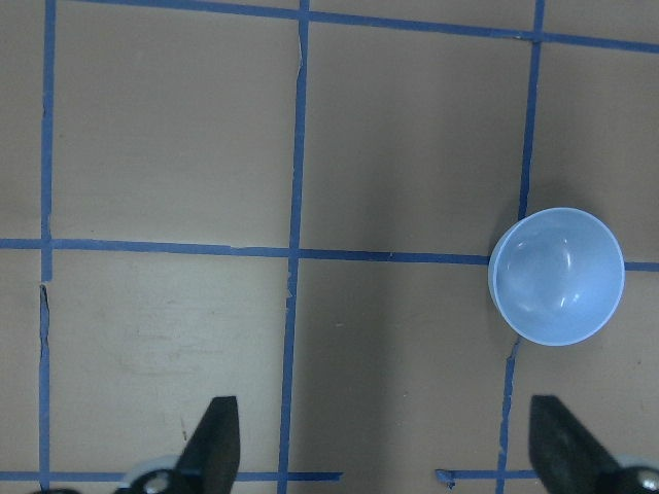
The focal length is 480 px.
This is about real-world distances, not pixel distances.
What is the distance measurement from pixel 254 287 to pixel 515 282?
10.93 inches

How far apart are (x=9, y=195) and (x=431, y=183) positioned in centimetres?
41.7

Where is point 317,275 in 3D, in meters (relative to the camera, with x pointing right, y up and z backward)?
(-0.021, -0.031, -0.501)

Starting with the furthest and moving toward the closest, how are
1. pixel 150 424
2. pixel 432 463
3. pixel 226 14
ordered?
pixel 432 463 > pixel 150 424 > pixel 226 14

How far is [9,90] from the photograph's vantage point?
17.83 inches

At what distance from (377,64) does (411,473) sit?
17.36 inches

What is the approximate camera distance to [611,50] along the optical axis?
0.496 metres

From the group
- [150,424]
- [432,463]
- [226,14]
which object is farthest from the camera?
[432,463]

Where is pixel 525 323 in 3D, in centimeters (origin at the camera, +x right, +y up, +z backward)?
(19.4, -8.1, -49.9)

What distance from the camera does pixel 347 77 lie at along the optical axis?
0.479m

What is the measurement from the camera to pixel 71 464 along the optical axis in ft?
1.640

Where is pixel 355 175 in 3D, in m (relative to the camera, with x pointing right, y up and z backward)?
(0.018, 0.072, -0.492)

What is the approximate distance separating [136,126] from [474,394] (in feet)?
1.479

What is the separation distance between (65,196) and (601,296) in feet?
1.791

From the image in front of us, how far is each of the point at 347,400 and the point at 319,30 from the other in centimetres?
38.2

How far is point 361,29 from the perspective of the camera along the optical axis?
0.474 m

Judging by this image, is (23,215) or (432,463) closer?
(23,215)

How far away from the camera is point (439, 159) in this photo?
49.7 cm

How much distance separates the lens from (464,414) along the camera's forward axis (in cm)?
53.4

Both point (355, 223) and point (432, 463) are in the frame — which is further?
point (432, 463)

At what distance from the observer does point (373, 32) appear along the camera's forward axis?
0.475m

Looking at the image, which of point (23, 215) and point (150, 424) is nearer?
point (23, 215)

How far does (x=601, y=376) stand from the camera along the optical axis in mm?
546
